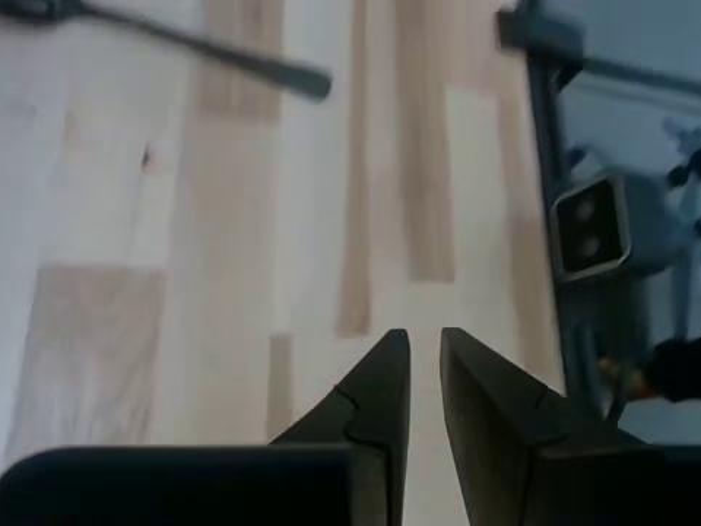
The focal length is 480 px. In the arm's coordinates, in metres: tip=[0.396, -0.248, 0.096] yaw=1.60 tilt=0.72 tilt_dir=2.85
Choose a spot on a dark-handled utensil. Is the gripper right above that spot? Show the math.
Dark-handled utensil: pixel (298, 78)
Spot straight below the gripper: (347, 387)
Error right in the picture ~ -0.031 m
Error up in the picture ~ 0.149 m
Picture right, in the arm's axes = (cos(yaw), sin(yaw)) = (cos(1.60), sin(1.60)) = (-0.029, 1.000)
Picture up, in the arm's axes = (-sin(yaw), cos(yaw)) = (-1.000, -0.029)
Move = error right * picture right + error up * picture up = -0.031 * (-0.029, 1.000) + 0.149 * (-1.000, -0.029) = (-0.148, -0.035) m
Goal = tip + move = (0.396, -0.248) + (-0.148, -0.035) = (0.248, -0.283) m
Distance to move = sqrt((-0.148)**2 + (-0.035)**2) = 0.152 m
Lined up (within 0.02 m)? 0.152 >= 0.02, so no
